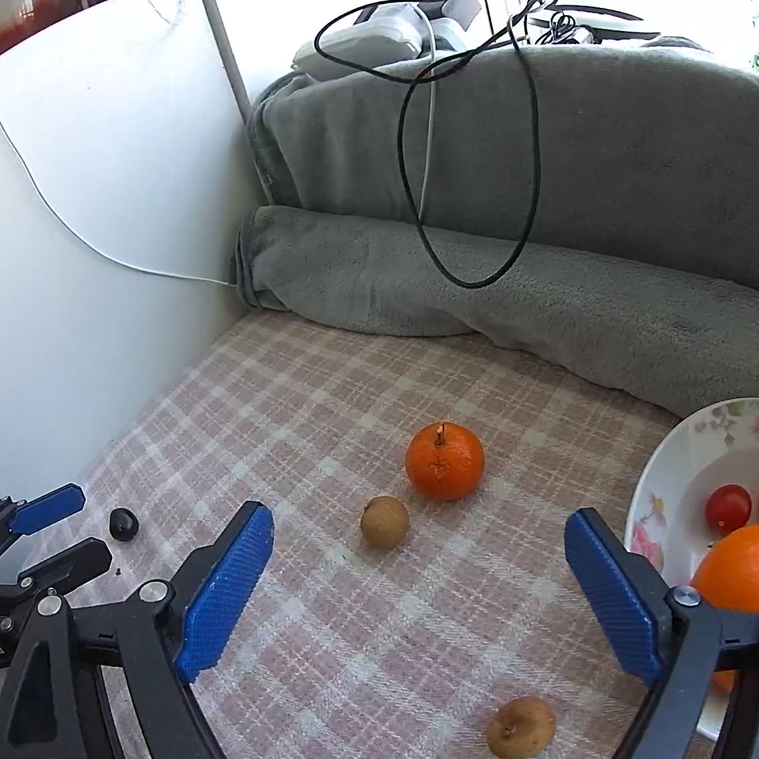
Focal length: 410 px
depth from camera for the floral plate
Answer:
167 mm.
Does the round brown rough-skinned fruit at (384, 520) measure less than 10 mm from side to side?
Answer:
No.
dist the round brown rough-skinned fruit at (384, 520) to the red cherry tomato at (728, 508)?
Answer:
169 mm.
